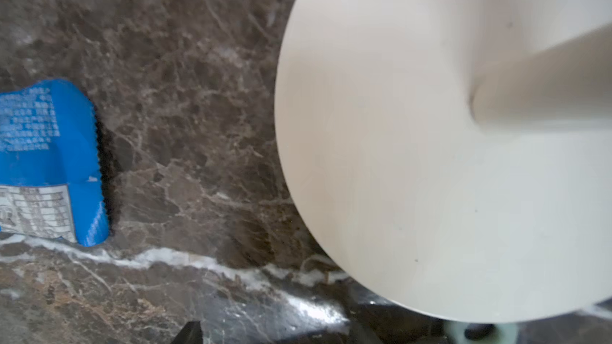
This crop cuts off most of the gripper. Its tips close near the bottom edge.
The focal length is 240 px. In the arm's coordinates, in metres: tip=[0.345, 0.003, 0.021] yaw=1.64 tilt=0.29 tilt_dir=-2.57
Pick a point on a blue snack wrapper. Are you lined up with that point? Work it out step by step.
Blue snack wrapper: pixel (13, 168)
Where the gripper would land: (278, 312)
Error right in the picture ≈ -0.104 m
Error up in the picture ≈ 0.060 m
Picture right, in the arm's axes = (cos(yaw), sin(yaw)) = (cos(1.64), sin(1.64)) = (-0.069, 0.998)
Picture up, in the arm's axes = (-sin(yaw), cos(yaw)) = (-0.998, -0.069)
Move = error right × picture right + error up × picture up = -0.104 × (-0.069, 0.998) + 0.060 × (-0.998, -0.069) = (-0.053, -0.108) m
Target = tip + move = (0.345, 0.003) + (-0.053, -0.108) = (0.292, -0.105) m
Length of the move = √((-0.053)² + (-0.108)²) = 0.120 m
Lined up (within 0.02 m)? 0.120 ≥ 0.02, so no
